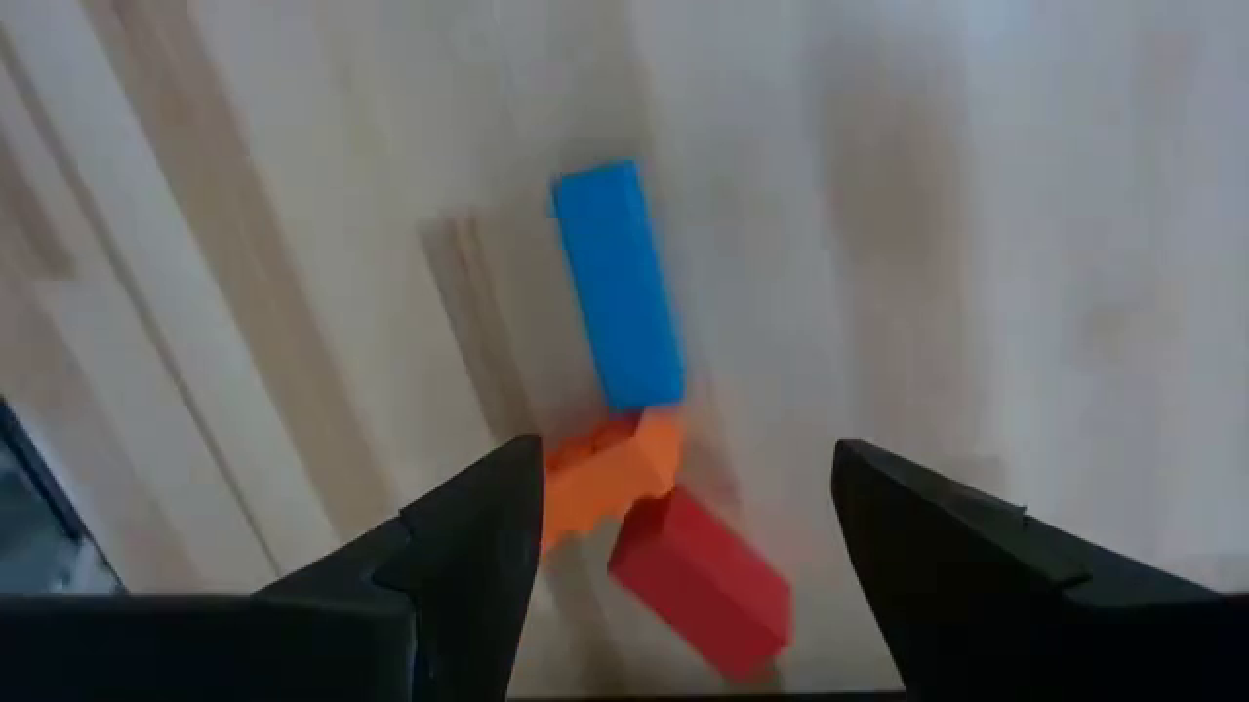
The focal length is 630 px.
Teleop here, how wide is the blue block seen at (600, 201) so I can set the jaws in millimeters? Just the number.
25
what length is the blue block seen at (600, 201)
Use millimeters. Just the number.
74
